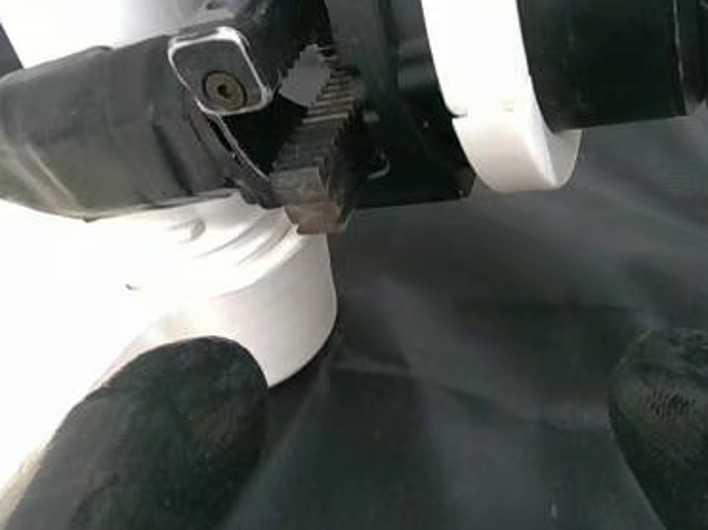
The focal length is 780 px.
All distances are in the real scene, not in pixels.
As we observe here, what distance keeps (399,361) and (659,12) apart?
0.124m

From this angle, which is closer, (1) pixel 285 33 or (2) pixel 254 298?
(1) pixel 285 33

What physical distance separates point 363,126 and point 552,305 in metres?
0.108

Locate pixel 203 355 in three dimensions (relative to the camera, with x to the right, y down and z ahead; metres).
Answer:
(-0.017, 0.011, 0.090)

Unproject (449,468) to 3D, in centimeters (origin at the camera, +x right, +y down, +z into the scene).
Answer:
(2.1, 4.5, 17.1)

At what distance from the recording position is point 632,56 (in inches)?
3.71

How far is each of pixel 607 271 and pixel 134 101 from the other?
0.460ft

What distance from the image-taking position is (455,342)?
0.656 feet

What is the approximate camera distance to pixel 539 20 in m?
0.093

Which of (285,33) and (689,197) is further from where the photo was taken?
(689,197)

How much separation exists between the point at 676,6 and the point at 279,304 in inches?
4.32

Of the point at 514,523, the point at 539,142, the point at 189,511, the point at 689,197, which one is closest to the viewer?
the point at 189,511

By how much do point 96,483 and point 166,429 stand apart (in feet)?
0.036

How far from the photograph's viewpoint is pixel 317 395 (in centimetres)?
19.4

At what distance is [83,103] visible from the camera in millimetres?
120

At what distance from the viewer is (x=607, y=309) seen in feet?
0.654

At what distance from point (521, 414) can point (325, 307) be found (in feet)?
0.179

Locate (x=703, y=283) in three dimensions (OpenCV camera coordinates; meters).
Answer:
(0.091, 0.005, 0.202)

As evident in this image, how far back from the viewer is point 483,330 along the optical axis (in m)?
0.201

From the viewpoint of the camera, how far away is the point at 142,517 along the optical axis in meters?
0.066

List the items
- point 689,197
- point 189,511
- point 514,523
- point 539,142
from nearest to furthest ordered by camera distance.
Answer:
point 189,511 → point 539,142 → point 514,523 → point 689,197

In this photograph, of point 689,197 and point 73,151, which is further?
point 689,197

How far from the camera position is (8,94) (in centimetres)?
13.0
